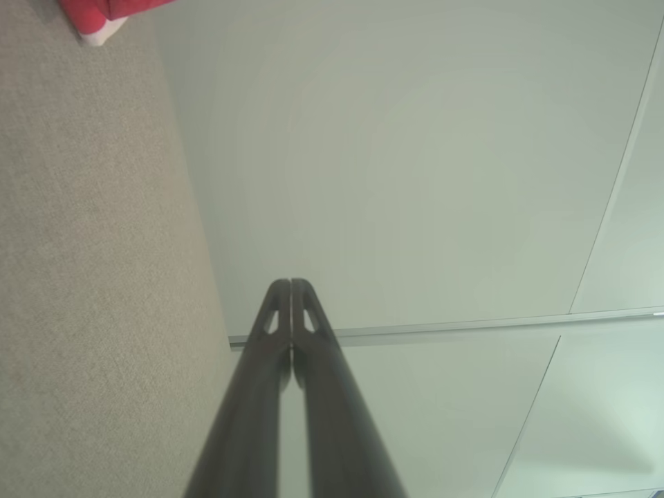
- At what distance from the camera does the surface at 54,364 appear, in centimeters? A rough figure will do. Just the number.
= 16
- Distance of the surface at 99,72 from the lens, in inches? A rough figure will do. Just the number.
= 9
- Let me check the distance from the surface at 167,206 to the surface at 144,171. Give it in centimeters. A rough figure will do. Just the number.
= 5
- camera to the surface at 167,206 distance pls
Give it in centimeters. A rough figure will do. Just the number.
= 32
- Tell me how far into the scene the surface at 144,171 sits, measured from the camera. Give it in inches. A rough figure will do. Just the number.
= 11
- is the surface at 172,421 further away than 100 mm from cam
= Yes
